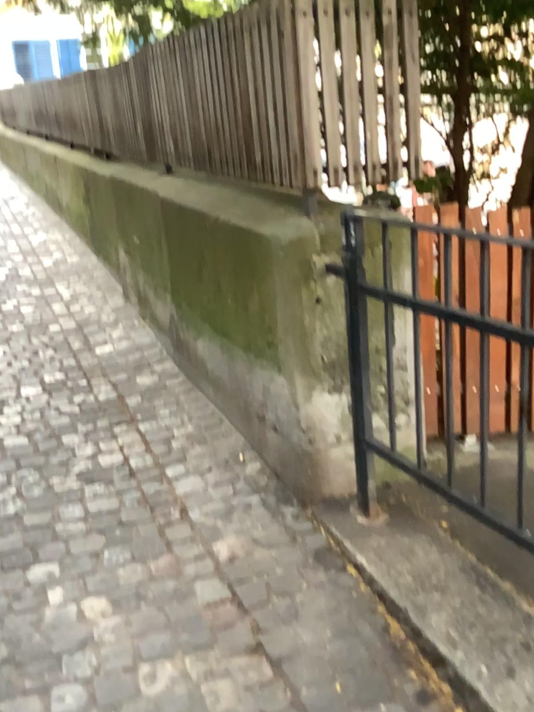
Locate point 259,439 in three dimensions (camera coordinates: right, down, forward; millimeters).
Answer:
(-28, 309, 2913)

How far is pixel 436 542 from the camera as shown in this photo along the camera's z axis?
2.34 metres

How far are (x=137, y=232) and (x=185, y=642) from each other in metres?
2.68

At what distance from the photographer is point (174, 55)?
11.2ft

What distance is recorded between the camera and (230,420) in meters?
3.20

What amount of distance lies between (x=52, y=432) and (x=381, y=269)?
160 centimetres

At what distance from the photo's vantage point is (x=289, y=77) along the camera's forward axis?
236 centimetres

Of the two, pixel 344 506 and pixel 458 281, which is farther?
pixel 344 506

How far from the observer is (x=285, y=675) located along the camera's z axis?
194cm

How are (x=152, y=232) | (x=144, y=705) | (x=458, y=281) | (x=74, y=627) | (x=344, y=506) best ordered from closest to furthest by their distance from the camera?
1. (x=144, y=705)
2. (x=74, y=627)
3. (x=458, y=281)
4. (x=344, y=506)
5. (x=152, y=232)

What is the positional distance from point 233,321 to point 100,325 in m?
1.90

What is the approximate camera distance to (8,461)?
118 inches

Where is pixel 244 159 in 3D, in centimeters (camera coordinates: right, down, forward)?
(-8, -73, 286)

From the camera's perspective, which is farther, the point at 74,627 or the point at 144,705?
the point at 74,627

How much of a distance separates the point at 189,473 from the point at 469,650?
4.15ft

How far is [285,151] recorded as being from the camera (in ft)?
8.11

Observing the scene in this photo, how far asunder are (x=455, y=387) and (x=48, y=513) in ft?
4.60

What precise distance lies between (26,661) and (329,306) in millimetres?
1324

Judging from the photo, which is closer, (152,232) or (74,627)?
(74,627)

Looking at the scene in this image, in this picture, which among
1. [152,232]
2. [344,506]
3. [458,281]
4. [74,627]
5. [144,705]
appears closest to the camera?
[144,705]

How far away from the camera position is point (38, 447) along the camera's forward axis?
3.11 m

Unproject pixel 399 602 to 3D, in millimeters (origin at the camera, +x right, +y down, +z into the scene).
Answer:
(350, 648, 2102)

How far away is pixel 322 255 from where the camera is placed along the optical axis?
8.02 feet
